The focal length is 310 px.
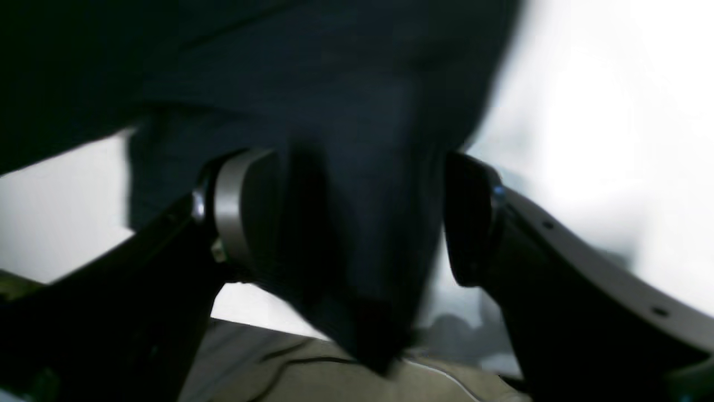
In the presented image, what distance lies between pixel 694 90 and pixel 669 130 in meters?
0.012

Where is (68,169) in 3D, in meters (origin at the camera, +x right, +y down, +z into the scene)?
(-0.210, -0.023, 0.219)

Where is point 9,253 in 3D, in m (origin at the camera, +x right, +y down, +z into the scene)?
(-0.335, 0.050, 0.287)

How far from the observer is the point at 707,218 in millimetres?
87

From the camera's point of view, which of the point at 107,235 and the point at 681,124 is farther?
the point at 107,235

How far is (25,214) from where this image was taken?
256 millimetres

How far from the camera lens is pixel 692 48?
3.19 inches

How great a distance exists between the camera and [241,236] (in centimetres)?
7.9

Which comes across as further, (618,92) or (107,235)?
(107,235)

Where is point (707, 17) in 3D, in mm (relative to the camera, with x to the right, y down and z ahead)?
(93, -49, 79)

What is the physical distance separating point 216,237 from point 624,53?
0.127m

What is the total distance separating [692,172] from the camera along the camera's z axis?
87 millimetres

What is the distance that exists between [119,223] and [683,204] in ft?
0.923

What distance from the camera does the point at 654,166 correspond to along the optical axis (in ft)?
0.297

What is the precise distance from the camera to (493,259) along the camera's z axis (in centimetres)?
8.0

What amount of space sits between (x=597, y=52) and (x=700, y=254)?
68 millimetres

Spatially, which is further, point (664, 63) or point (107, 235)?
point (107, 235)

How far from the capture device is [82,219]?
22.3 cm

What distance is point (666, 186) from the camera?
90mm

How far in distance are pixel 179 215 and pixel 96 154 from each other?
0.184m
